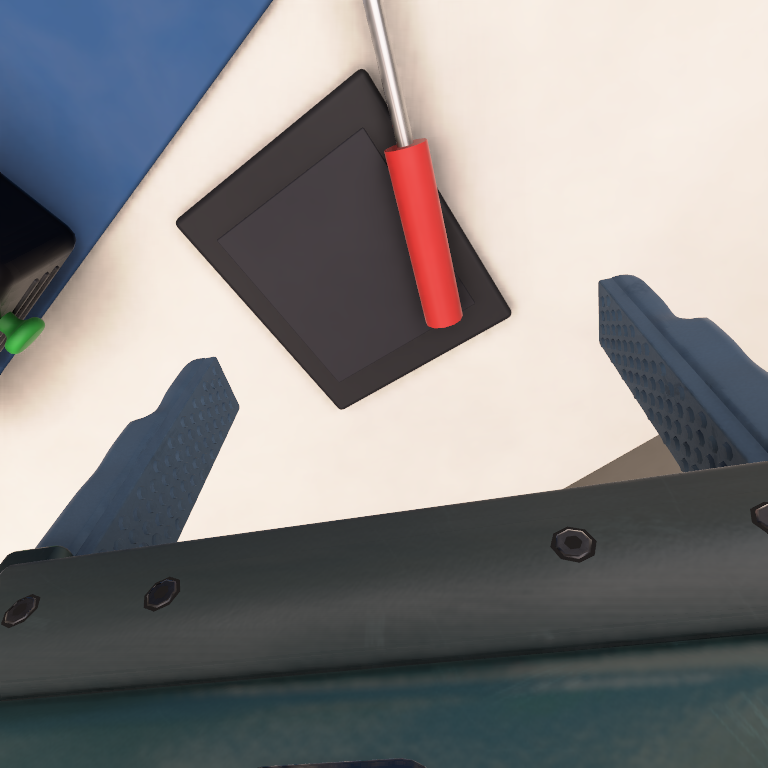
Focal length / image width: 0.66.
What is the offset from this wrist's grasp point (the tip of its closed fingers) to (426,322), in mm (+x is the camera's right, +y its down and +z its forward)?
(15, -20, 98)

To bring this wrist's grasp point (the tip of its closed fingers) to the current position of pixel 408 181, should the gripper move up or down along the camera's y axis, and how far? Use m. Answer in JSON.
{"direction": "up", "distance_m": 0.071}

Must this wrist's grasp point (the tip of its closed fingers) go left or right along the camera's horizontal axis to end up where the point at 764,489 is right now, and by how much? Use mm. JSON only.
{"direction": "right", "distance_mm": 37}

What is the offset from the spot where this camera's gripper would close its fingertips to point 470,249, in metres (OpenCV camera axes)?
(0.035, -0.053, 0.088)

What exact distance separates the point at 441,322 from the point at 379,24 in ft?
0.39

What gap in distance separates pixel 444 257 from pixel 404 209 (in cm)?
2.7

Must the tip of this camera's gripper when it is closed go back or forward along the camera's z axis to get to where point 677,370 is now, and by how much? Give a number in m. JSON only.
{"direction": "back", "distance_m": 0.054}

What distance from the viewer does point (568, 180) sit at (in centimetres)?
22.7

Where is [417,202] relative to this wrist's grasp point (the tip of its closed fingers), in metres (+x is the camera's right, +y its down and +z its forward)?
(0.008, -0.064, 0.060)

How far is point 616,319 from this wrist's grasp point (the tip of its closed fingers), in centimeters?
5.8

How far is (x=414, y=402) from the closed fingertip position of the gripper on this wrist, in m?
0.14

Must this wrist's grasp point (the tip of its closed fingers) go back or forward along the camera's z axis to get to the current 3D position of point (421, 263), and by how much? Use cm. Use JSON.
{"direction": "forward", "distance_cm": 7.5}

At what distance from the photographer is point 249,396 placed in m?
0.30

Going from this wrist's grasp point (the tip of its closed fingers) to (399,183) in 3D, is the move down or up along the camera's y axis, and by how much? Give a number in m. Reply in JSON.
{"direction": "up", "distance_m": 0.072}

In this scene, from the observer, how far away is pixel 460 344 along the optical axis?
269 mm

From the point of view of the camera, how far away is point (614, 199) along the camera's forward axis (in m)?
0.23

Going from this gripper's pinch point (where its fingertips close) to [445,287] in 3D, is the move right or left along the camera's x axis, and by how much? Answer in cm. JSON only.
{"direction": "right", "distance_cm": 2.2}

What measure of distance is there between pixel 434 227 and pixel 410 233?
11 millimetres

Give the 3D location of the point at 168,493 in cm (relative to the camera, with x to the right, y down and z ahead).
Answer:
(-5.0, 2.6, 12.0)

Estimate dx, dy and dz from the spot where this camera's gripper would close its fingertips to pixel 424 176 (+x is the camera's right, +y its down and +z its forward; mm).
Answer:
(11, -74, 56)
